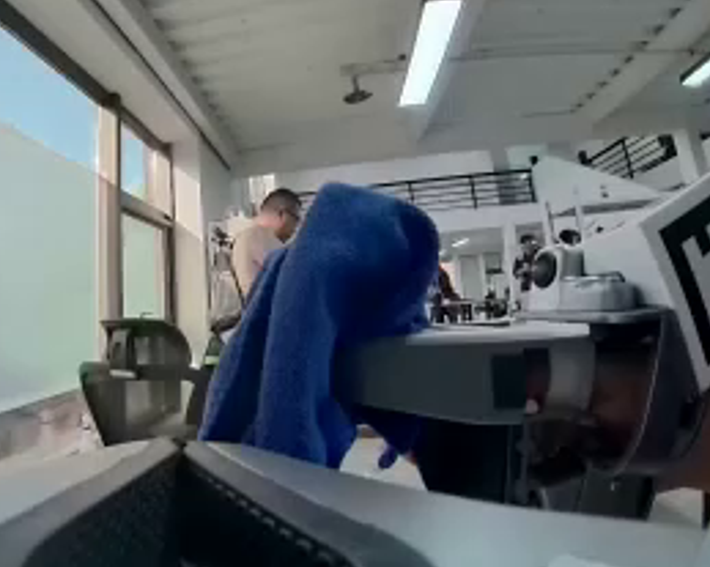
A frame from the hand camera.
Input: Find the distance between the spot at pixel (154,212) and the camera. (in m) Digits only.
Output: 2.71
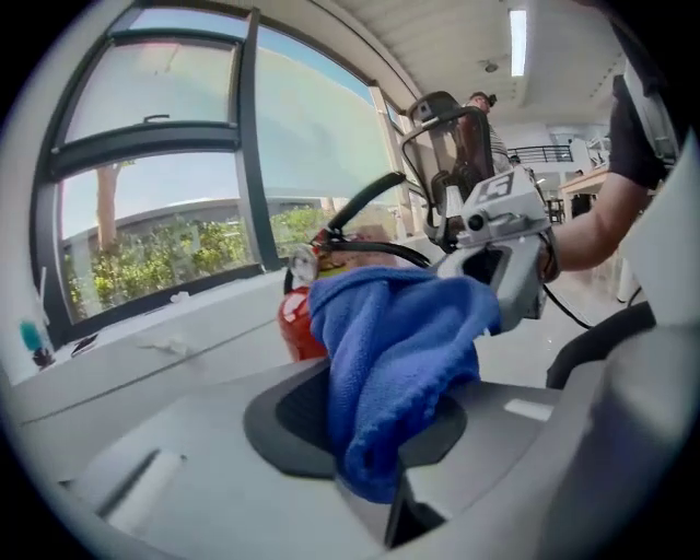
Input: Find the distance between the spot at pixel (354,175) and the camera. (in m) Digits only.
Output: 1.21
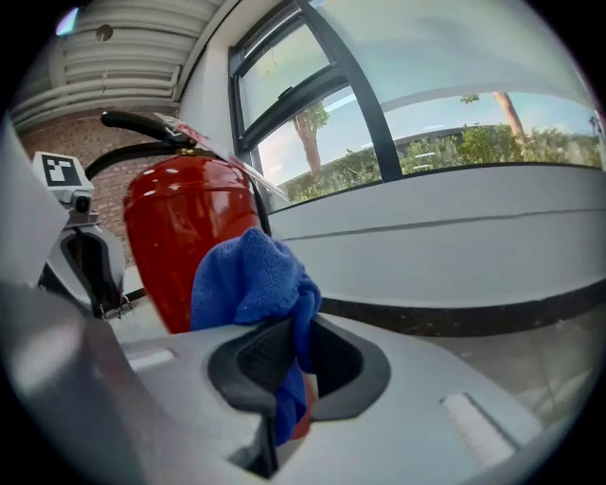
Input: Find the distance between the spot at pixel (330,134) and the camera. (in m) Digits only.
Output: 0.64
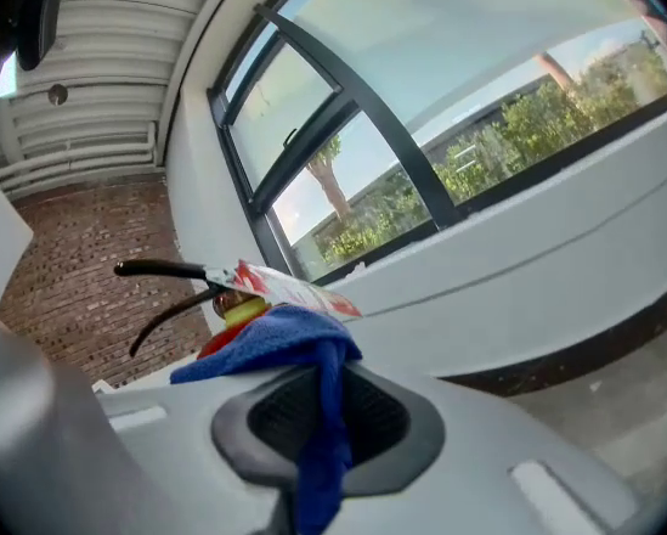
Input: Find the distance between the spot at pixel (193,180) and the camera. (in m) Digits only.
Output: 0.97
